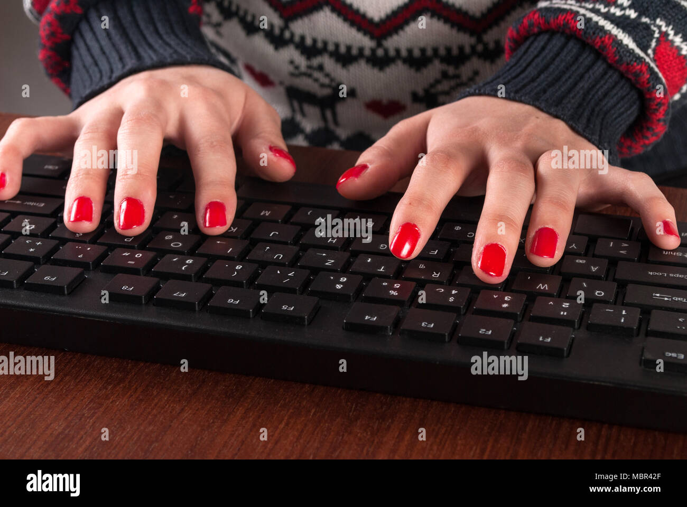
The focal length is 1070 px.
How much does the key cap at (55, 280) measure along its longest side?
2.0 cm.
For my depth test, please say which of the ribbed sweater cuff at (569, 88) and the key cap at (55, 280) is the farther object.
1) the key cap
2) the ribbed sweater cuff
2
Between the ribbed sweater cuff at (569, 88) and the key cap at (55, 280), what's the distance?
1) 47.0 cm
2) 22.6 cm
2
